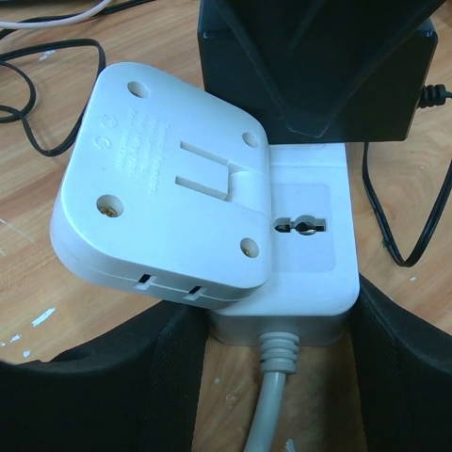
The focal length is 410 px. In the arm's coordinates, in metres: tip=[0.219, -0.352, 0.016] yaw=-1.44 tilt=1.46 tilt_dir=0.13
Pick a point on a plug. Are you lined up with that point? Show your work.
Plug: pixel (163, 217)
Where the gripper would land, going straight down: (283, 280)
Gap right in the picture ≈ -0.029 m
Gap up in the picture ≈ -0.012 m, ignoring height (the point only appears above the landing spot because of the viewpoint)
Picture right, in the arm's axes = (cos(yaw), sin(yaw)) = (cos(-1.44), sin(-1.44)) = (0.130, -0.991)
Picture up, in the arm's axes = (-sin(yaw), cos(yaw)) = (0.991, 0.130)
Move = gap right * picture right + gap up * picture up = -0.029 * (0.130, -0.991) + (-0.012) * (0.991, 0.130) = (-0.016, 0.027) m
Target = tip + move = (0.219, -0.352) + (-0.016, 0.027) = (0.203, -0.325) m
Distance to move = sqrt((-0.016)^2 + 0.027^2) = 0.031 m
Lined up (within 0.02 m)? 0.031 >= 0.02, so no
